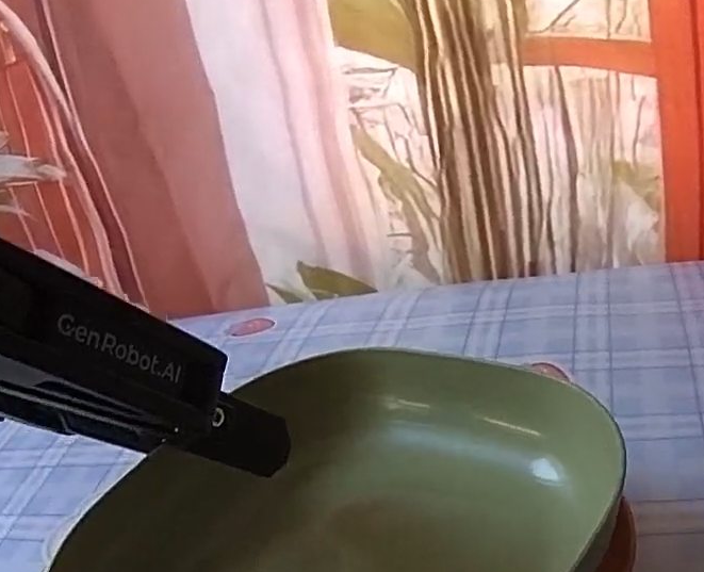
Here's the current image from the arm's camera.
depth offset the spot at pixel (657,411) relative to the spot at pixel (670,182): -151 millimeters
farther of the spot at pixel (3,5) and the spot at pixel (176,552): the spot at pixel (3,5)
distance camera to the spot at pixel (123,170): 582 millimeters
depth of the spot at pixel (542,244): 507 millimeters
